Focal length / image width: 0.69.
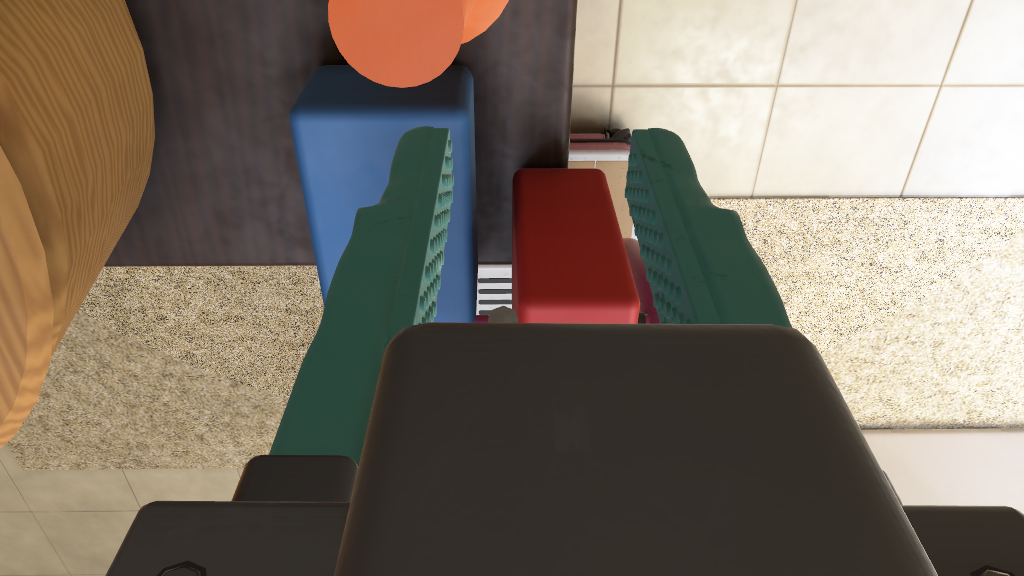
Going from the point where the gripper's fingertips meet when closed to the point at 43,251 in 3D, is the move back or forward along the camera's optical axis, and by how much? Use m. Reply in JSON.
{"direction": "forward", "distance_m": 0.248}

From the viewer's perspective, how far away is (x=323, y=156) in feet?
1.822

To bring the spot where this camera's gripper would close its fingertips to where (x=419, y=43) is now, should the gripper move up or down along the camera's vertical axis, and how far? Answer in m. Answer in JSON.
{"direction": "up", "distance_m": 0.073}

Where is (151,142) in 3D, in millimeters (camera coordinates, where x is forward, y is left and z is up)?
(620, 315, 127)

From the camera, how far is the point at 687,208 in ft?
0.423

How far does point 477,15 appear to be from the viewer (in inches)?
15.75

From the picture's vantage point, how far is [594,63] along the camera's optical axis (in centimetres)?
151.2

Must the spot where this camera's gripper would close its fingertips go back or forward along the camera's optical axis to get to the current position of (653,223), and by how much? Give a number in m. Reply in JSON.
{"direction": "back", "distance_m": 0.031}

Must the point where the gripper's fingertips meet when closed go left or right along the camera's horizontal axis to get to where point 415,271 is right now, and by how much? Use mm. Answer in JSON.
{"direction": "left", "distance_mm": 22}

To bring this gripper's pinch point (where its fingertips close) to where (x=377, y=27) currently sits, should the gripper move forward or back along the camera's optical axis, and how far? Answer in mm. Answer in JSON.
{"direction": "forward", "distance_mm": 129}

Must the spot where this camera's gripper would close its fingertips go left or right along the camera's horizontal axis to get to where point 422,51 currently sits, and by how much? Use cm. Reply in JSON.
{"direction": "left", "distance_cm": 4.4}

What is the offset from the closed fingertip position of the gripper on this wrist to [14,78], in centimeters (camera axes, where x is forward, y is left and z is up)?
(23.9, 29.1, 9.0)

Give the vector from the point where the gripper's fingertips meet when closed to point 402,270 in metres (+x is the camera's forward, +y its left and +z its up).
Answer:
(-0.052, 0.024, -0.027)

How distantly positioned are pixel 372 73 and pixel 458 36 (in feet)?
0.134

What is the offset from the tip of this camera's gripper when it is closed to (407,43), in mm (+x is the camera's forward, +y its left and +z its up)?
(133, 51, 73)

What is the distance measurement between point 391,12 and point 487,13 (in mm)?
131

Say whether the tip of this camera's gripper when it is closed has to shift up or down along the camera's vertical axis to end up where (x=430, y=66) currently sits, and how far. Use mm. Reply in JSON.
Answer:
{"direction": "up", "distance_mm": 66}

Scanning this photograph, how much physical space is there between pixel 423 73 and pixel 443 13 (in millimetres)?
27

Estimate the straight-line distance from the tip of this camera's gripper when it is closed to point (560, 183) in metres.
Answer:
0.492

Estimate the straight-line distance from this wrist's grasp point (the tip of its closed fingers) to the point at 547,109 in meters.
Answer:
0.504
